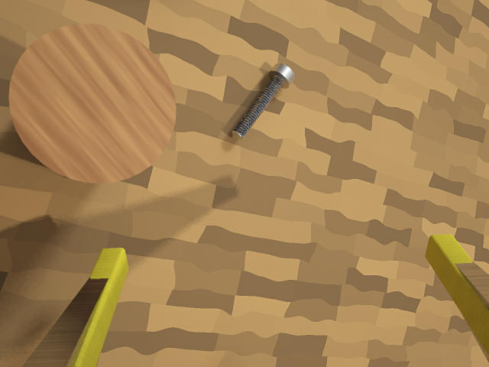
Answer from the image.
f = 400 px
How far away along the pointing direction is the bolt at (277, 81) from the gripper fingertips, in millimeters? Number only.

81

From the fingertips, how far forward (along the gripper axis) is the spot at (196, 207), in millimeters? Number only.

49

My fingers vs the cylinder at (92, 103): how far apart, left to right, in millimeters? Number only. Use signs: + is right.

-45

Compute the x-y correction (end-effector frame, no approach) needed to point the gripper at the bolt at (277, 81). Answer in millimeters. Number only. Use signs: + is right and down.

(+7, -33)

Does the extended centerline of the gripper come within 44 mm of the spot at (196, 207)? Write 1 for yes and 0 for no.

1

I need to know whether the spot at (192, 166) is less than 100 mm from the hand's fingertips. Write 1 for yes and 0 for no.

1

